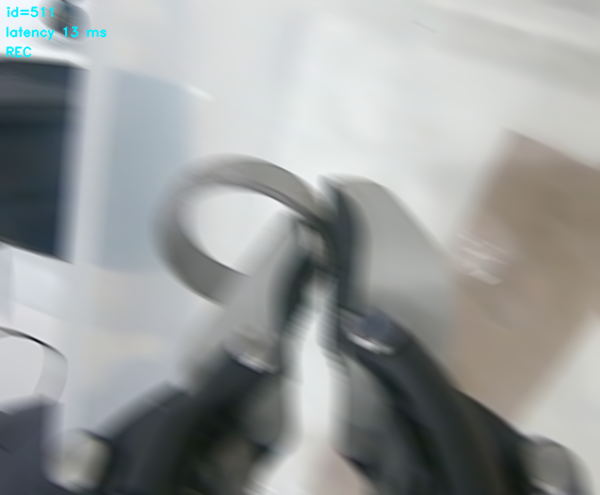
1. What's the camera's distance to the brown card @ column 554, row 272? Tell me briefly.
Somewhere near 18.7 cm.
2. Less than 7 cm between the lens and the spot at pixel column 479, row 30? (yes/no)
no
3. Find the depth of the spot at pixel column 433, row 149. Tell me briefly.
Depth: 19.3 cm.
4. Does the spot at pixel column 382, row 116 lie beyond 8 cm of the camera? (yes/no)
yes
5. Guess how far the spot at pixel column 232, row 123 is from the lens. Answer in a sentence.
That's 22.8 cm.
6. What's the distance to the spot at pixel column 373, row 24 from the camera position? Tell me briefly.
Depth: 18.7 cm.
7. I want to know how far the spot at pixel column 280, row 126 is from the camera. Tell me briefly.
Maybe 21.8 cm.
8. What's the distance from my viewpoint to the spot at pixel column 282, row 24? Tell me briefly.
20.2 cm.
